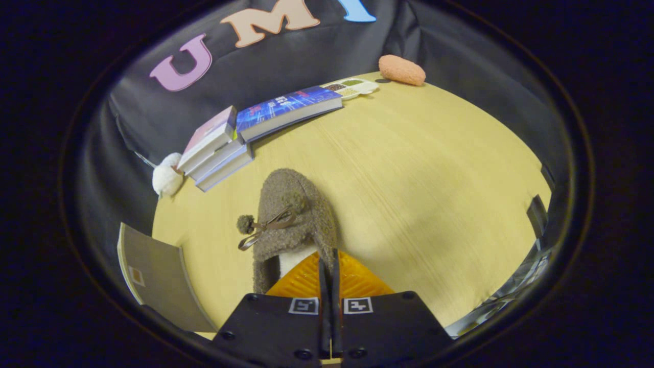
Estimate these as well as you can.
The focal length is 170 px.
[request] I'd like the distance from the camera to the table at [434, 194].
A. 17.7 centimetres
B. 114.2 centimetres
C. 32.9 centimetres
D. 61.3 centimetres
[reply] A
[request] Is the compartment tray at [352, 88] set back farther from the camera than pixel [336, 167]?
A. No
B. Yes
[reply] B
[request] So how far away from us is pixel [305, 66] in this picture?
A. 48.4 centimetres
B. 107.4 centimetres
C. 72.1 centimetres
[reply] A
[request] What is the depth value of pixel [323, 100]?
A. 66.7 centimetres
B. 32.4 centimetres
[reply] B
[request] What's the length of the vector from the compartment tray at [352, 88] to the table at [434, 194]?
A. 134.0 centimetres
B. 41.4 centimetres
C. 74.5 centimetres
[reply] B
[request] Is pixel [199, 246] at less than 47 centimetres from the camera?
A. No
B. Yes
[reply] B
